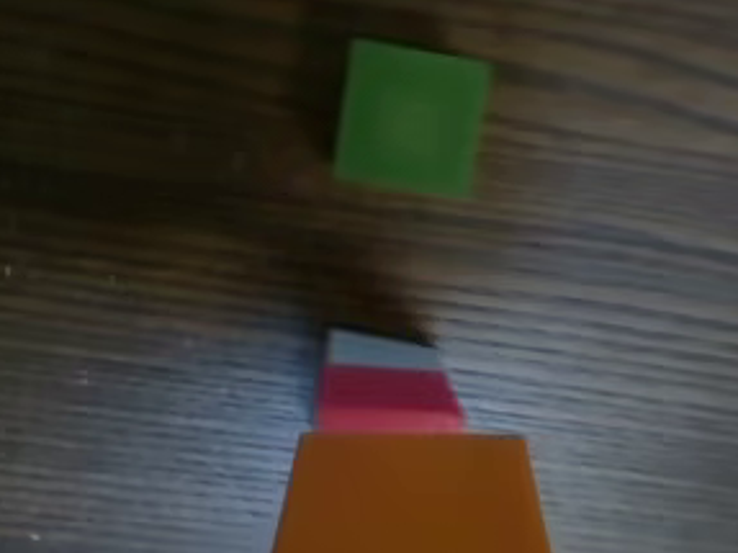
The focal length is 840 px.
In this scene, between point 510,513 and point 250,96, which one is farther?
point 250,96

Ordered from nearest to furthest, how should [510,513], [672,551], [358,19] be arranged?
1. [510,513]
2. [358,19]
3. [672,551]

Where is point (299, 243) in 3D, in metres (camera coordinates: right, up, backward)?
(-0.015, 0.007, -0.187)

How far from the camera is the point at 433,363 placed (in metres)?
0.188

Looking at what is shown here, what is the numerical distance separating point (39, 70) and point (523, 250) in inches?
4.35

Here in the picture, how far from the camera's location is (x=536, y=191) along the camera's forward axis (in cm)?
18.8

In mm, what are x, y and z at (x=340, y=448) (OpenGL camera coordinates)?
(-3, -20, -95)

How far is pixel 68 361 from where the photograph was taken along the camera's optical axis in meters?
0.189

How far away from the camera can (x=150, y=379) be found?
0.191 meters

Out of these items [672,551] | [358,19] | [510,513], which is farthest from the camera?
[672,551]

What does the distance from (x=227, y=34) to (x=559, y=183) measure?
7.9 centimetres

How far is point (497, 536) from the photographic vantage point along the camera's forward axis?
0.265 feet

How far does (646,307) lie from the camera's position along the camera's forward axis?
194 millimetres

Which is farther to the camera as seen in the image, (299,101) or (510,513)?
(299,101)

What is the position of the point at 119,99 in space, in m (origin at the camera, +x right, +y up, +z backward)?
(-0.052, 0.037, -0.180)

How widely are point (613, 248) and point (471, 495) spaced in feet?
0.385

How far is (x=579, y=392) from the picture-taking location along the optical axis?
196 mm

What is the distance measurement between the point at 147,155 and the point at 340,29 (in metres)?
0.049

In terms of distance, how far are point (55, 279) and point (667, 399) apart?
0.145 metres

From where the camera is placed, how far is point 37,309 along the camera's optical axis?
187 mm

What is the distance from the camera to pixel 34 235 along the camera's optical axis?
184 millimetres

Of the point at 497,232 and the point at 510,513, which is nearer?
the point at 510,513

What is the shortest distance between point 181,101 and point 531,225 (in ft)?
0.266
